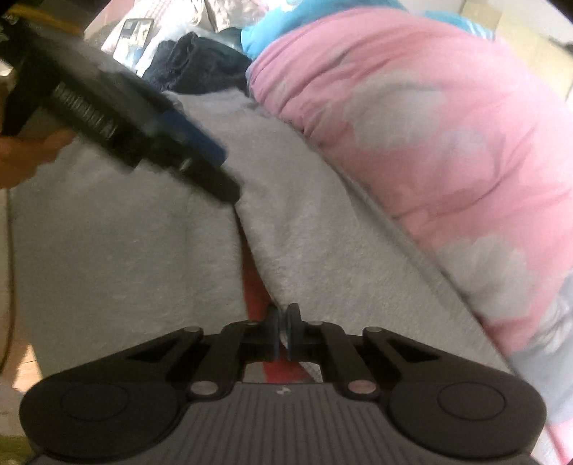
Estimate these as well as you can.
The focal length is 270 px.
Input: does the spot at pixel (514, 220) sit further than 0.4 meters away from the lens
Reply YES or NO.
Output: NO
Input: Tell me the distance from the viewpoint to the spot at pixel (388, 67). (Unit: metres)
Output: 0.253
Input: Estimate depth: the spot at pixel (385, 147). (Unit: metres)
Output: 0.274
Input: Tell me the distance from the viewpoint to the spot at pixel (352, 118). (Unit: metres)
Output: 0.295
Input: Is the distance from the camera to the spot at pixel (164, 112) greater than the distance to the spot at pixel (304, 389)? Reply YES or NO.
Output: YES
